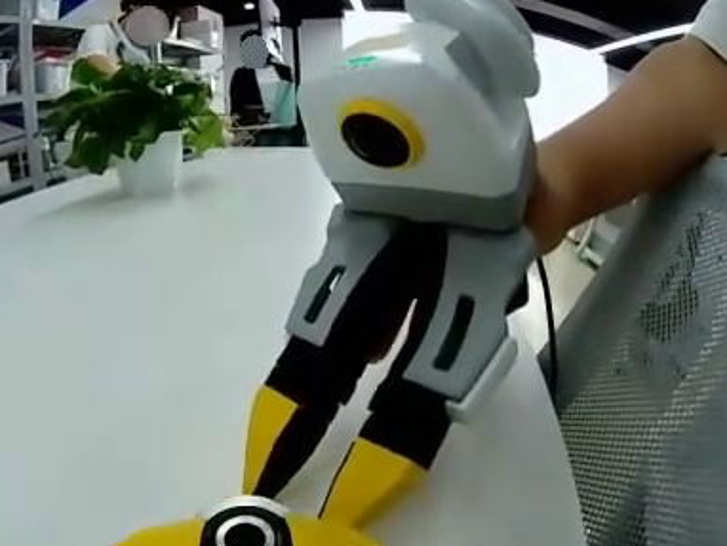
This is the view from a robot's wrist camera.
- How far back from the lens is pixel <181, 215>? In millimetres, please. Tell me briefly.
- About 557 mm.
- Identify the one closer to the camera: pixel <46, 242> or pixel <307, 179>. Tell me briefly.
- I'd say pixel <46, 242>.
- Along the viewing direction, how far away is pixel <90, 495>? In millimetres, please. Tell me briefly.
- 120 mm or so.
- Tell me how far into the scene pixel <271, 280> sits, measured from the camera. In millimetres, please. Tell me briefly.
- Depth: 348 mm.
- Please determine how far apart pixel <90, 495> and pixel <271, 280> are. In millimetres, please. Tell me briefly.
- Somewhere around 245 mm.
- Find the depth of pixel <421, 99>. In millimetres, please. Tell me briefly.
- 103 mm from the camera.
